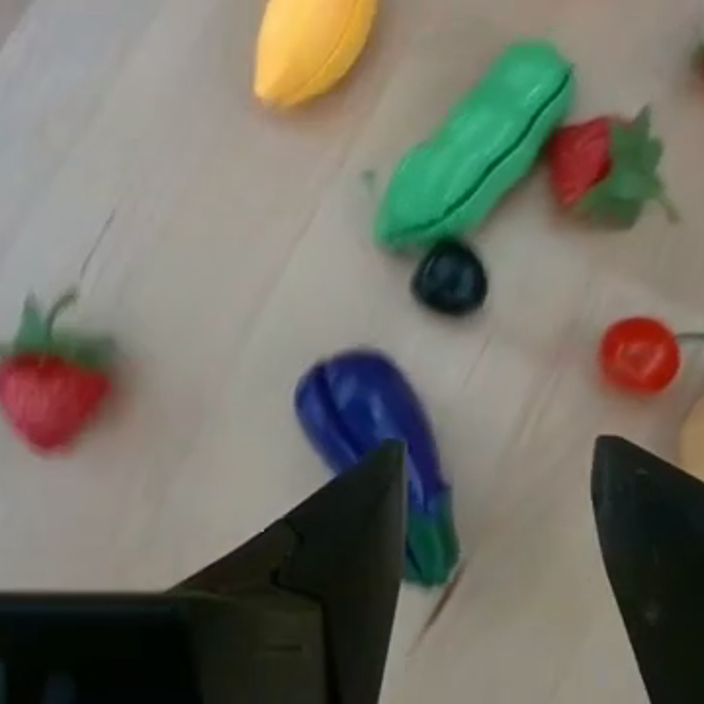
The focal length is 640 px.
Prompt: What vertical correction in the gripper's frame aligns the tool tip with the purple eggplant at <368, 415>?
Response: down: 2.1 centimetres

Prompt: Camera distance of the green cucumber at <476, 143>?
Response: 20.0 centimetres

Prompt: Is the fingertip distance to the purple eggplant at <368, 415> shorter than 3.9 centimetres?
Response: no

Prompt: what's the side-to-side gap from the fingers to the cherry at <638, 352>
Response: right: 5.4 centimetres

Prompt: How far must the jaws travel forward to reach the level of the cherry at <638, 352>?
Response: 8.6 centimetres

